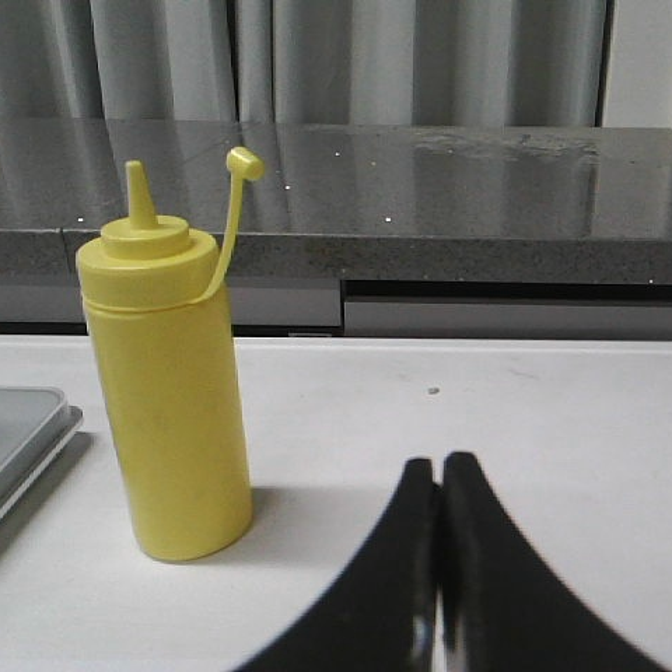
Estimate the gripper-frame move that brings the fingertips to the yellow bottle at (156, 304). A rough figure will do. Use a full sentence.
The TCP reaches the yellow bottle at (156, 304) after a tool-frame translation of 13 cm left, 3 cm down and 19 cm forward.
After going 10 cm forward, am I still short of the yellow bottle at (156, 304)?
yes
